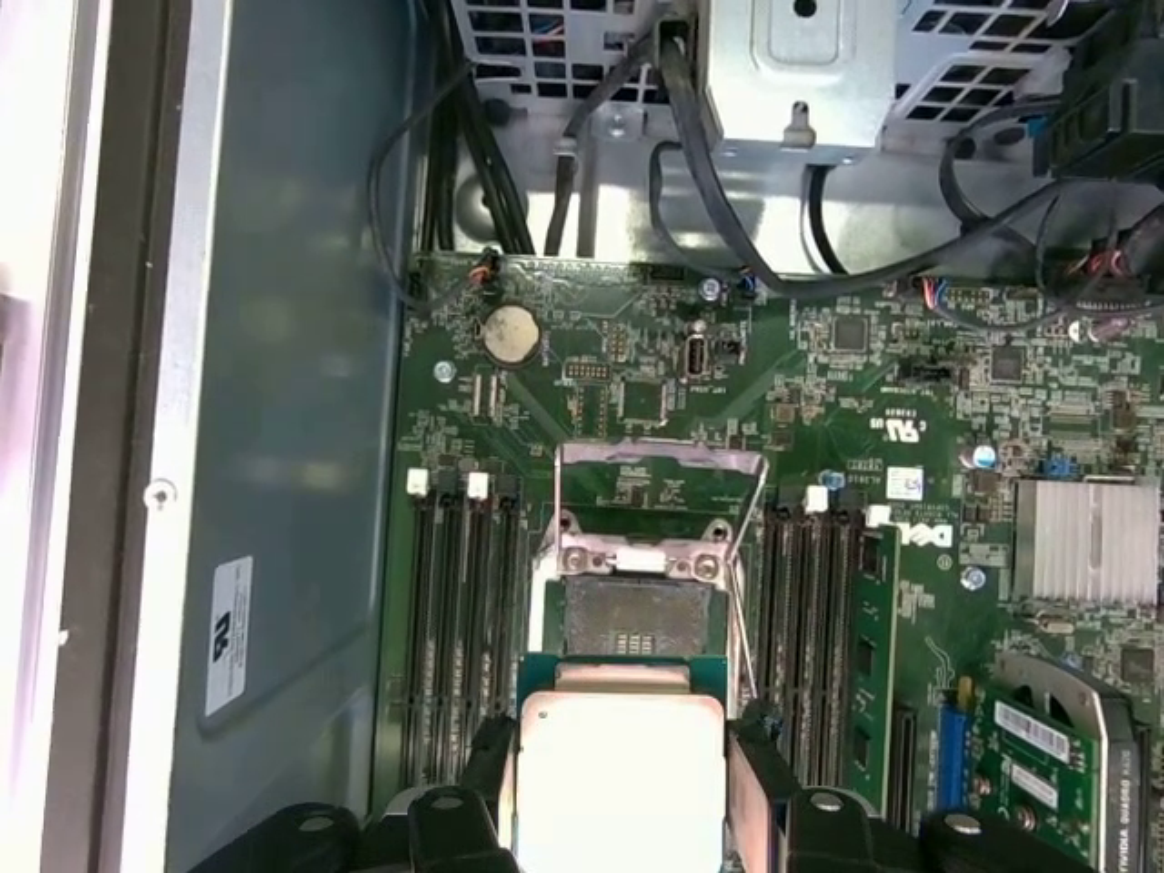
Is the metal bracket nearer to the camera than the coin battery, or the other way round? metal bracket
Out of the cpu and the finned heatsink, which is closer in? cpu
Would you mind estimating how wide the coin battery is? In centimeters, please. 2
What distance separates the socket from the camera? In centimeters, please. 26
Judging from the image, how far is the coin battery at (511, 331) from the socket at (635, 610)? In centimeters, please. 11
